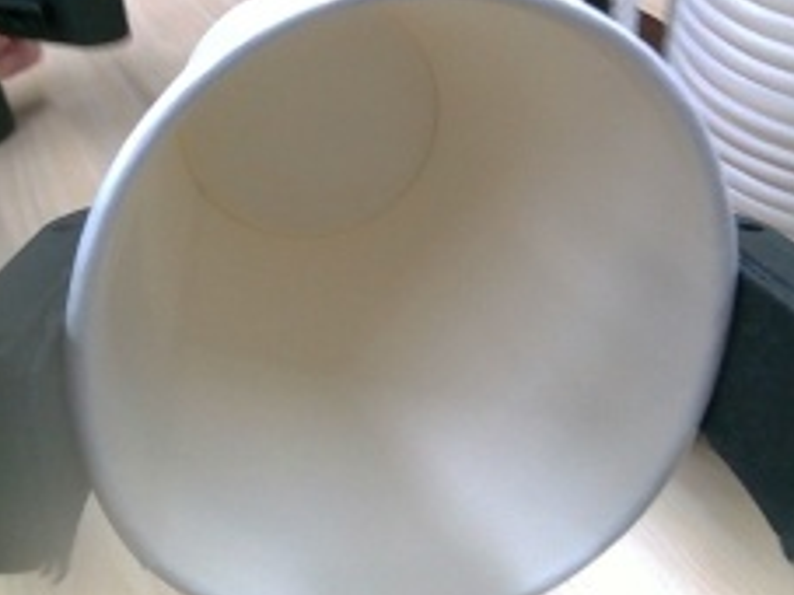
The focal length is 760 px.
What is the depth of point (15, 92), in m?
0.345
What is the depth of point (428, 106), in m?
0.144
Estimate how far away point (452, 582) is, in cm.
8.7
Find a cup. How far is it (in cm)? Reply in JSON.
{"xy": [400, 288], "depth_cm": 13.3}
